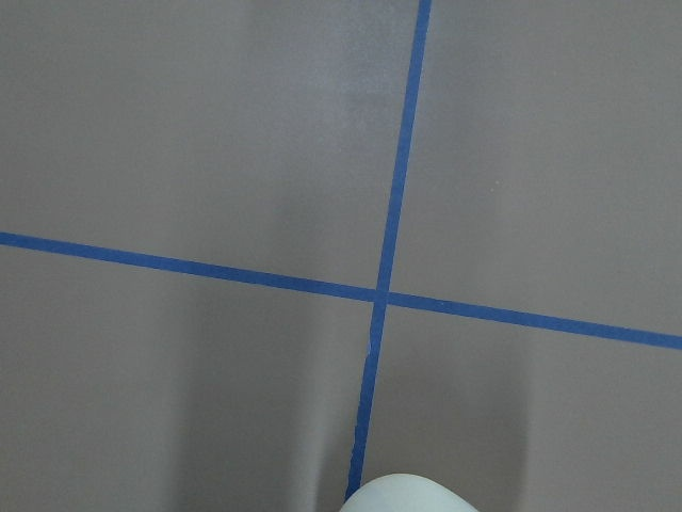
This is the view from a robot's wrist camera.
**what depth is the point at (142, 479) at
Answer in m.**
0.366 metres

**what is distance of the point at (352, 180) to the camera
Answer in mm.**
393 millimetres

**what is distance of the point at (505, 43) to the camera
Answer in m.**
0.406 metres

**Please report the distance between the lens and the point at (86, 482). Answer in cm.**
36.5 centimetres

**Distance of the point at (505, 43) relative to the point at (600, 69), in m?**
0.080 metres

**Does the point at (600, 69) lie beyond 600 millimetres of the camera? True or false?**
false

